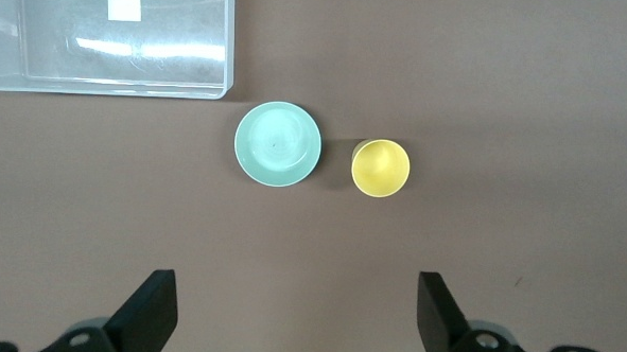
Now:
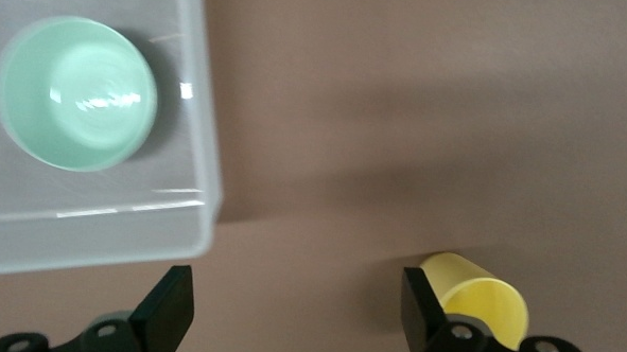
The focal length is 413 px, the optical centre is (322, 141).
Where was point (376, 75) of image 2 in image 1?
[341, 17]
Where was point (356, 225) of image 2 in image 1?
[318, 114]
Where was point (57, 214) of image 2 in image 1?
[128, 84]
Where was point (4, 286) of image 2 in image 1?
[90, 127]
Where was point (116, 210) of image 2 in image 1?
[166, 85]
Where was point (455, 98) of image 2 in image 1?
[391, 38]
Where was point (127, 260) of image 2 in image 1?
[179, 97]
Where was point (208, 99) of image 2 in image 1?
[233, 19]
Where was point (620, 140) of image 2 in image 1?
[497, 79]
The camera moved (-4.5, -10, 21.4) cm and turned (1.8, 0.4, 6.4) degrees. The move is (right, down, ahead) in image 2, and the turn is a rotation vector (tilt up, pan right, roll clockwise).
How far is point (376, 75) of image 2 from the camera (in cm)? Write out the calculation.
In image 1: (341, 17)
Lens distortion: small
Without the rotation = (341, 17) rotated by (-1.8, -0.4, -6.4) degrees = (325, 30)
Parallax in x = 325 - 376 = -51 px
Pixels from centre = 325 - 322 = 3 px
Depth = (focal length * move right - pixels from centre * move ahead) / parallax = (413 * (-4.5) - 3 * 21.4) / (-51) = (-1858.5 - 64.2) / (-51) = -1922.7 / (-51) = 37.7 cm
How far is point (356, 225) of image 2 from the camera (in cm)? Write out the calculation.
In image 1: (318, 114)
Lens distortion: small
Without the rotation = (318, 114) rotated by (-1.8, -0.4, -6.4) degrees = (313, 128)
Parallax in y = 128 - 225 = -97 px
Pixels from centre = 128 - 141 = -13 px
Depth = (focal length * move down - pixels from centre * move ahead) / parallax = (413 * (-10) - (-13) * 21.4) / (-97) = (-4130 - (-278.2)) / (-97) = -3851.8 / (-97) = 39.7 cm
